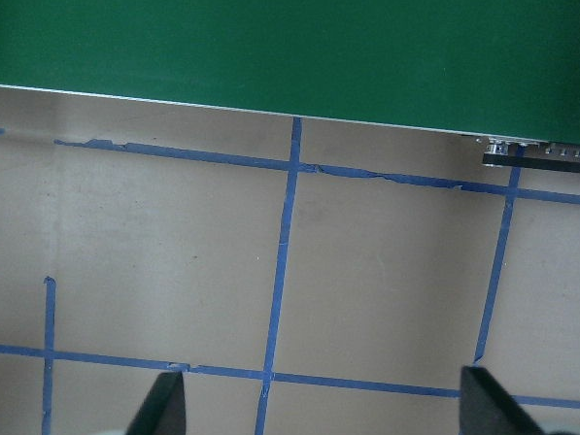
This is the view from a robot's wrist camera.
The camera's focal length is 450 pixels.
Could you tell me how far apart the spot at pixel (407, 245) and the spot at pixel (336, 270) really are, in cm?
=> 8.2 cm
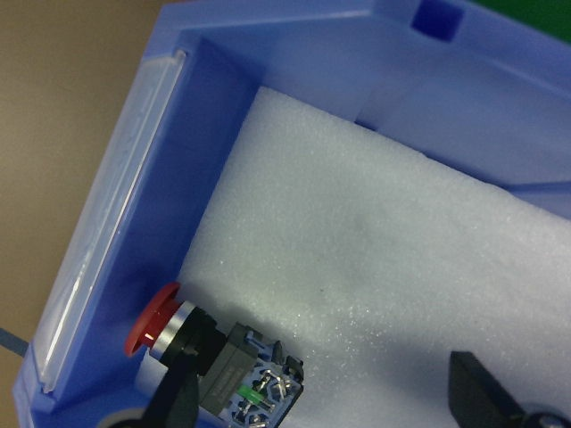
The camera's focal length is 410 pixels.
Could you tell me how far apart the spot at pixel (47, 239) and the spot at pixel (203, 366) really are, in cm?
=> 13.2 cm
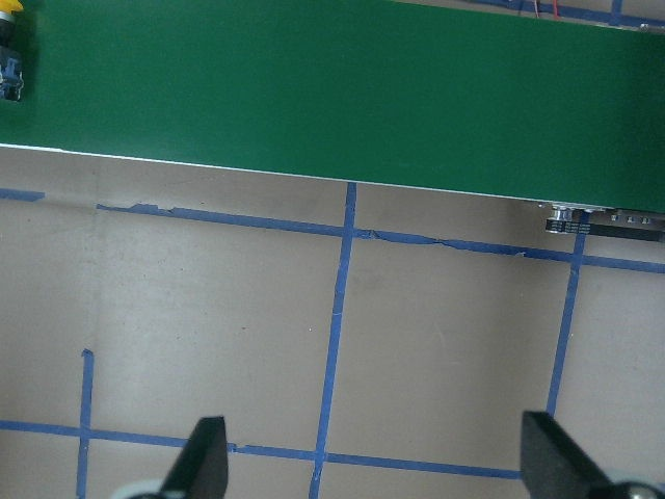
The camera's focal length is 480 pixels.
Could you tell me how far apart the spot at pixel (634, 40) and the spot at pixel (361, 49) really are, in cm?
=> 23.0 cm
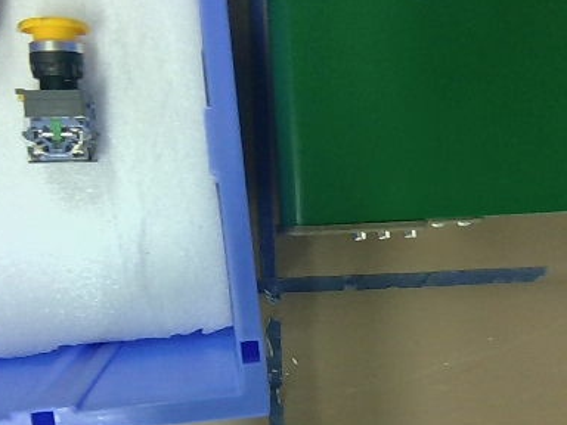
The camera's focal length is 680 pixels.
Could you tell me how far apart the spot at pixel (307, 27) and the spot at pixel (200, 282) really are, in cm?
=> 16.3 cm
